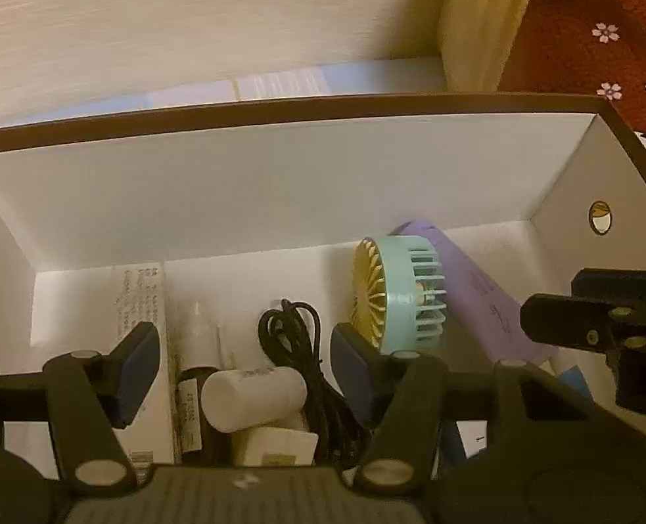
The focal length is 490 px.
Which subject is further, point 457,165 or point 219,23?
point 219,23

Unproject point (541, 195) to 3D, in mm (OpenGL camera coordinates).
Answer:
(149, 41, -306)

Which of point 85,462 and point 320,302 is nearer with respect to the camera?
point 85,462

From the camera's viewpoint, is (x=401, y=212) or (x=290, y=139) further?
(x=401, y=212)

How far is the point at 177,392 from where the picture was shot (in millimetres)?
219

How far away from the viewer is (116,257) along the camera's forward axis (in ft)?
0.864

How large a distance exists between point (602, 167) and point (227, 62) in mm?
288

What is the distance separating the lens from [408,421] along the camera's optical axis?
0.258ft

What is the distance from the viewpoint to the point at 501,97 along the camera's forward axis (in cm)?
22.5

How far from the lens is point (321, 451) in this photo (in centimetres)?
22.5

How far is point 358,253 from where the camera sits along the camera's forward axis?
25.8 cm

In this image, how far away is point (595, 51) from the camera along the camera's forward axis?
0.737 feet

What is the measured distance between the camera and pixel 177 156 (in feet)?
0.673

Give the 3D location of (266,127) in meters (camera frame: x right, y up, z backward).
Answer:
(-0.023, 0.057, -0.203)

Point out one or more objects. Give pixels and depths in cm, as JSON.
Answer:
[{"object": "box", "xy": [272, 185], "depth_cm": 23.8}]

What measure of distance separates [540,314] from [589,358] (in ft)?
0.480

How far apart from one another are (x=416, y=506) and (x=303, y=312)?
21.6 centimetres

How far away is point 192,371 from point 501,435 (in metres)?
0.180
